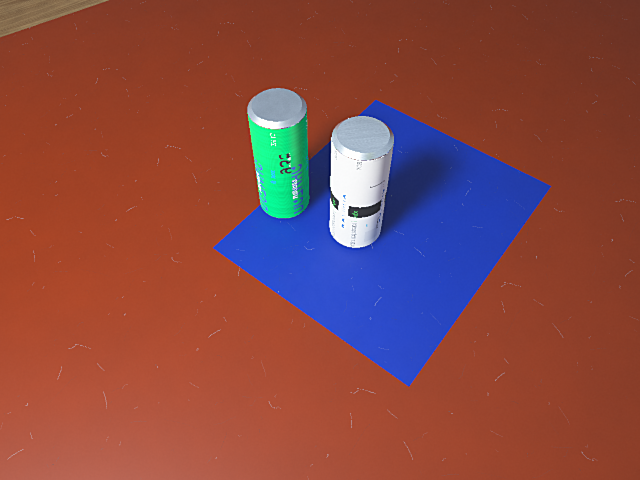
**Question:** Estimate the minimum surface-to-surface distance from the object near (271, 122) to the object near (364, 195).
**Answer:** 0.030 m

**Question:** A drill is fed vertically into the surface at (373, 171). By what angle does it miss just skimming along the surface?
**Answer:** 0 deg

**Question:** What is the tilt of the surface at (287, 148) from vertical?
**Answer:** 0 deg

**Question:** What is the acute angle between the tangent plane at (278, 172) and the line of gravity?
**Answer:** 0 deg

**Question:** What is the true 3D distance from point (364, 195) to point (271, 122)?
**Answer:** 0.103 m

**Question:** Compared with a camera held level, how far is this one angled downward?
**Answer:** 54 deg

